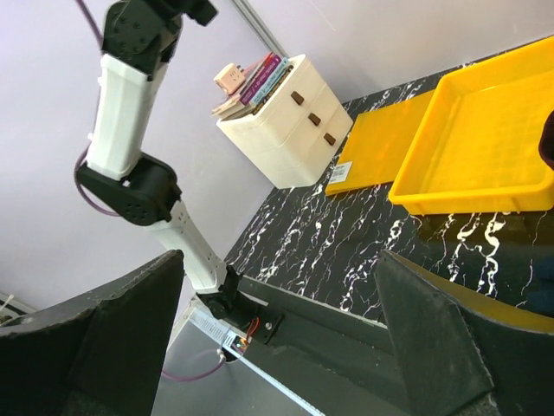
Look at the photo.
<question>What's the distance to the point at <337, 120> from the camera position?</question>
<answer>~994 mm</answer>
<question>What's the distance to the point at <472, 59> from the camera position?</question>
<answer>~834 mm</answer>
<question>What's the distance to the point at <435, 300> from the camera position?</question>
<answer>~89 mm</answer>
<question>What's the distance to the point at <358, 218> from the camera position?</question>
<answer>~731 mm</answer>
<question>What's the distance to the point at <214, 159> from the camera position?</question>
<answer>~1020 mm</answer>
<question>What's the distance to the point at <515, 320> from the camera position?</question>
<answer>~70 mm</answer>
